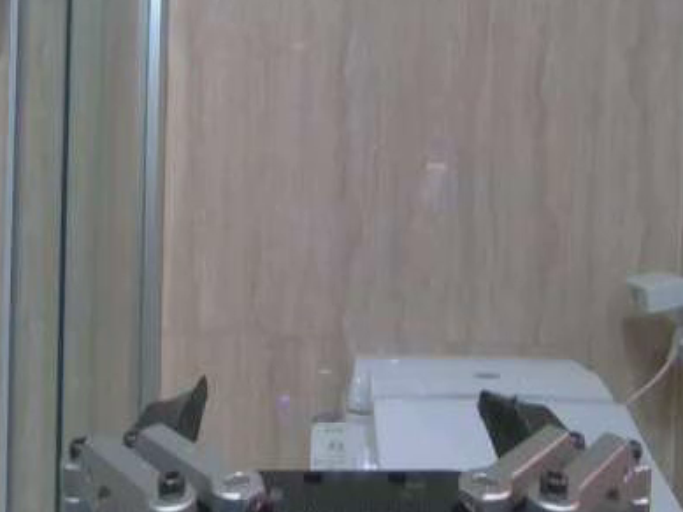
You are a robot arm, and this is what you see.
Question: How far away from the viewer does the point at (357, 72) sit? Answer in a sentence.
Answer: From the lens, the point at (357, 72) is about 1.137 metres away.

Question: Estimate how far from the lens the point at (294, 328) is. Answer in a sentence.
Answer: In camera coordinates, the point at (294, 328) has a depth of 1.134 metres.

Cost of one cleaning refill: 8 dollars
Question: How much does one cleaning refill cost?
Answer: One cleaning refill costs 8 dollars.

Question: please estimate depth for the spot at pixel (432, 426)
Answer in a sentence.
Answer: The camera is separated from the spot at pixel (432, 426) by 0.809 metres.

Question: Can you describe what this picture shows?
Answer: A two-fingered gripper points toward a white fixture with a closed lid against a beige, streaked wall, with glass panels and a metal frame on the left.

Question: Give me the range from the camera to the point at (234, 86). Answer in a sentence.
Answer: Relative to the camera, the point at (234, 86) sits at a depth of 1.131 metres.

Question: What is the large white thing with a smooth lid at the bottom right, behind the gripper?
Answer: It looks like a toilet.

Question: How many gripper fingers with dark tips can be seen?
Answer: Two.

